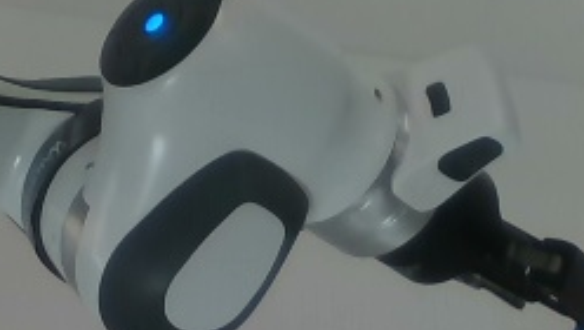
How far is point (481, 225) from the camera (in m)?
0.758
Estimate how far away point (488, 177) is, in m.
0.778
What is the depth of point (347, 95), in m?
0.682
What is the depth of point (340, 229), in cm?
71.7
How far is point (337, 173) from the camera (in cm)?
69.0
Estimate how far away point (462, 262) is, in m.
0.762
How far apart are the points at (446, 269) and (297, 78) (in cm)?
16.6
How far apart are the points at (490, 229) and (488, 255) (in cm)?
1.5
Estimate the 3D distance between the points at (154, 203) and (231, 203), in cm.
3.5
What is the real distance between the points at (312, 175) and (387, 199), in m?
0.046
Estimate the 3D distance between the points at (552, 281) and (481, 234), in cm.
4.5
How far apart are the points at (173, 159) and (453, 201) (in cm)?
17.1
